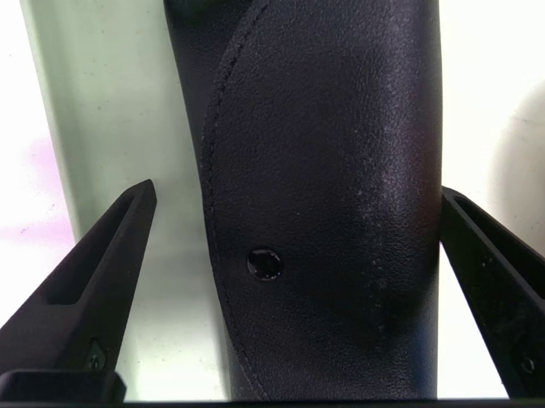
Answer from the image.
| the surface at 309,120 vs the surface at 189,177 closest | surface at 309,120 |
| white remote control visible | NO |
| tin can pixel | no tin can in this image |
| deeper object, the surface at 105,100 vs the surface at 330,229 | surface at 105,100 |
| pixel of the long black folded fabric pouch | 320,187 |
